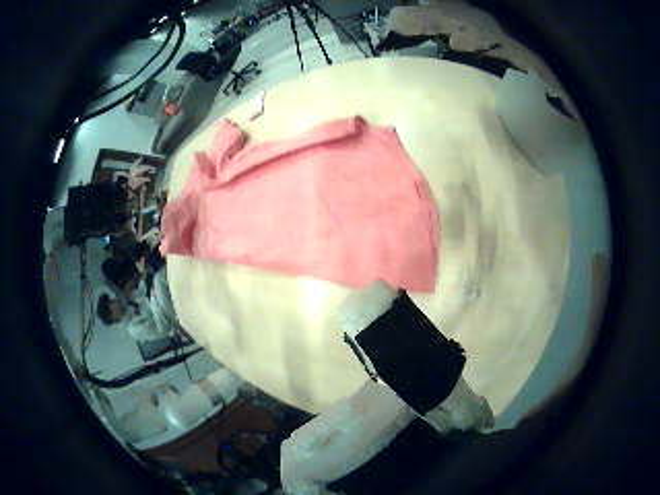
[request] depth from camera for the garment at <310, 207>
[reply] 0.205 m
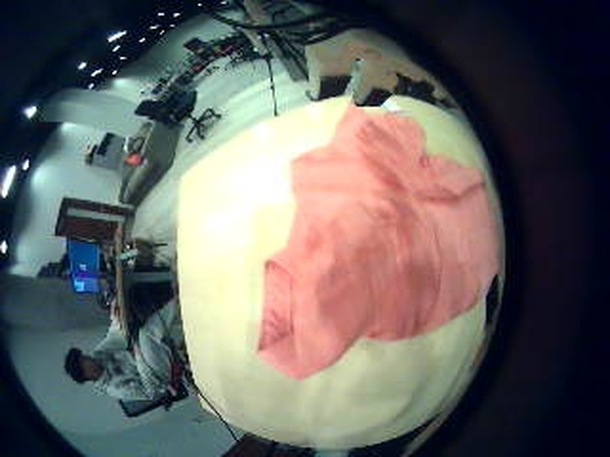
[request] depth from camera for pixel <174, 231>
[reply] 1.791 m
